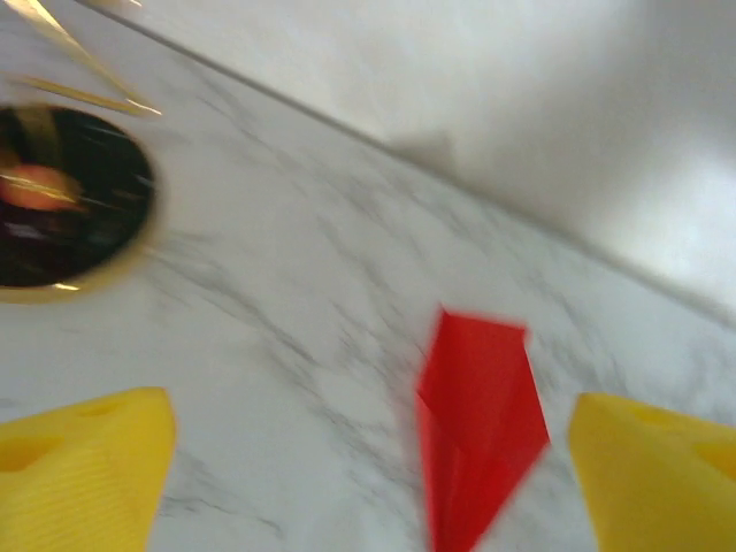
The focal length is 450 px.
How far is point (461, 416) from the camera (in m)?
0.329
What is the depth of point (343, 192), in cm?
42.1
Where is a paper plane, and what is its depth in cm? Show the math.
Location: (477, 426)
Edge pixels: (472, 316), (492, 521)
Apparent size = sqrt((492 - 472)**2 + (521 - 316)**2) = 206 px
Actual size ~ 14.9 cm
Distance = focal length * actual size / apparent size = 450 * 14.9 / 206 = 32.5 cm
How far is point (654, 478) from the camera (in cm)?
6.7
